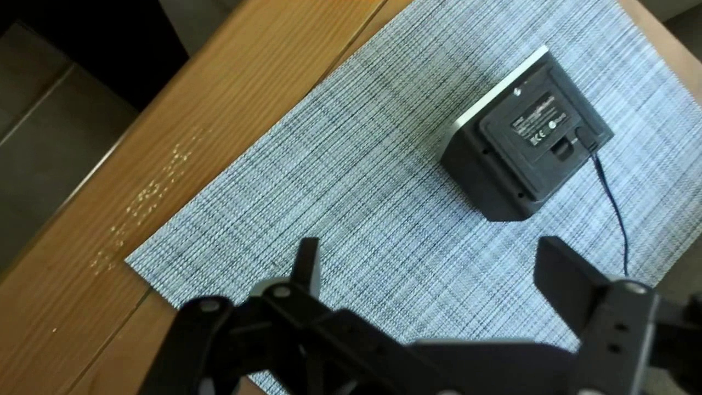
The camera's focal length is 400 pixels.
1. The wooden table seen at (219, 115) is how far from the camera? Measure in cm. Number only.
29.4
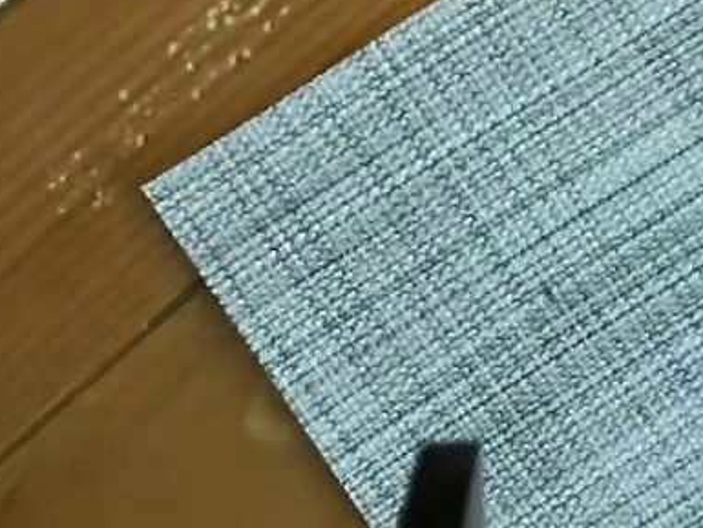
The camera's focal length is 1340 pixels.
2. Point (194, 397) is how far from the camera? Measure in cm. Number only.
34.4
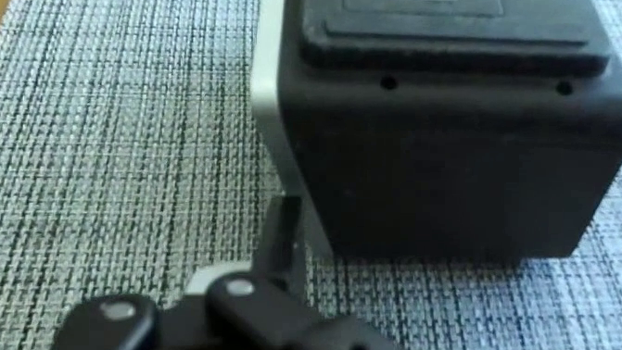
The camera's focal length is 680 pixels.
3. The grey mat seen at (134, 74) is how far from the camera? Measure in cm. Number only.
22.0
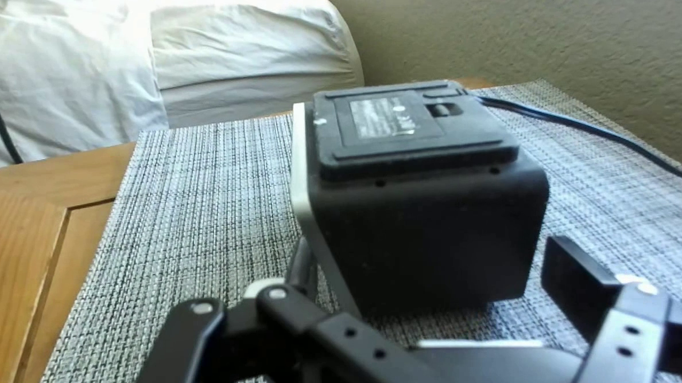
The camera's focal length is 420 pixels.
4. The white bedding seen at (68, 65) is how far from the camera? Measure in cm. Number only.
48.6
